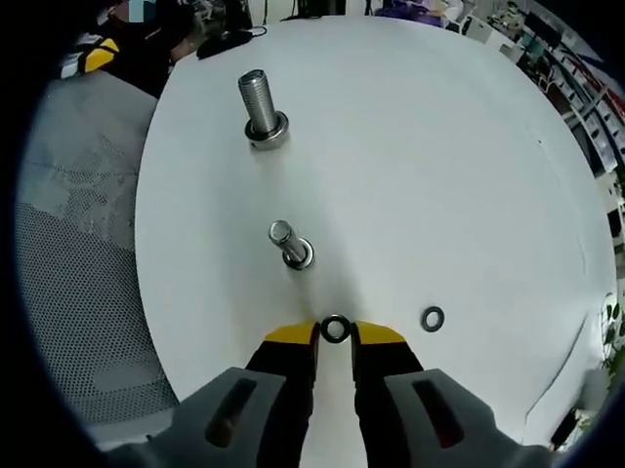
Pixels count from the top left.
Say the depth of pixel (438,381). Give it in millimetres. 51 mm or so.
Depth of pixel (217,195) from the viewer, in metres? Depth: 0.15 m.
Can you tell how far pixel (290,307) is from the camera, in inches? Approximately 5 in.
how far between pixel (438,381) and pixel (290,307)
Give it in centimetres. Best guess: 10 cm.
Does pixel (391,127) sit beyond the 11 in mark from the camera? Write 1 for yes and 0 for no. 0
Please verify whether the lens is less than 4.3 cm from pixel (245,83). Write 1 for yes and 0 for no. 0
